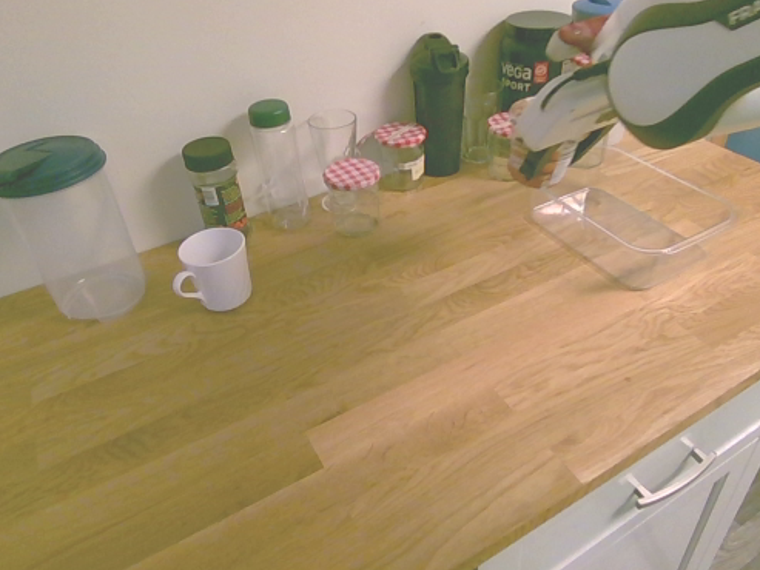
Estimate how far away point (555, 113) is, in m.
0.563
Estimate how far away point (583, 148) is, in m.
0.717
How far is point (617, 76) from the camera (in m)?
0.438
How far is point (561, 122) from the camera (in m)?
0.574
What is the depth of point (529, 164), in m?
0.707
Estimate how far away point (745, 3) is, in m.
0.360
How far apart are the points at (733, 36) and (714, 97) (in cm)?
3.8
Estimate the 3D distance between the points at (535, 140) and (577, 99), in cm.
5.8
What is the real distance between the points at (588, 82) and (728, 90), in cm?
18.8
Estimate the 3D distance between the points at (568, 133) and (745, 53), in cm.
24.7
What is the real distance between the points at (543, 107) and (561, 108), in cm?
1.8
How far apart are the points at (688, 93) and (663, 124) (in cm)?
2.7
